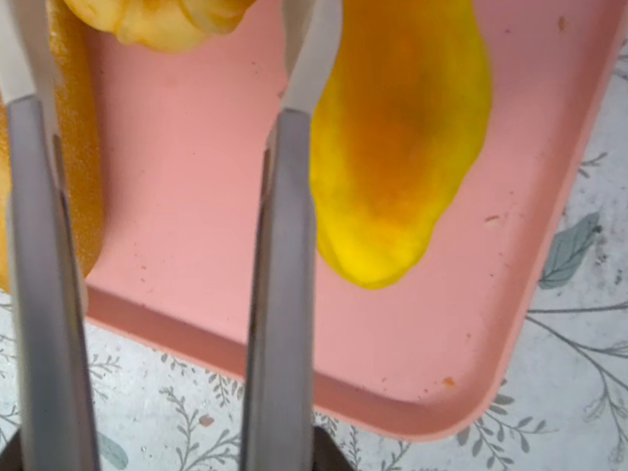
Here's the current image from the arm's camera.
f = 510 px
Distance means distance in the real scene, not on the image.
measured distance pixel (564, 415) to pixel (586, 327) - 1.4 in
distance from camera to pixel (564, 470) - 10.0 in
pixel (2, 428) depth (from camera) - 9.5 in
pixel (586, 327) depth (from camera) - 9.5 in
pixel (466, 19) camera range - 6.9 in
pixel (564, 415) z distance from camera - 9.8 in
pixel (518, 36) depth from viewpoint - 8.5 in
